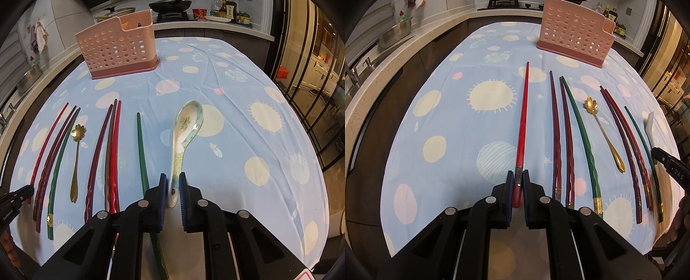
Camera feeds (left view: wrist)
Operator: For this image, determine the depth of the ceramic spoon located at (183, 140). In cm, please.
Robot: Approx. 14.7 centimeters.
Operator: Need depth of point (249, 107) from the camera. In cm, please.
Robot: Approx. 17.9 centimeters.
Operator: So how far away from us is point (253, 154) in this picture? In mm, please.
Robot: Approx. 137 millimeters.
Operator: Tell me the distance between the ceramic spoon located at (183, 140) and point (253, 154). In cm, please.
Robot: Approx. 8.6 centimeters.
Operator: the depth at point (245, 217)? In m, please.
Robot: Approx. 0.061 meters.
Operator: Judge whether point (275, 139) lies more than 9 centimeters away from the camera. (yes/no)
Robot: Yes.
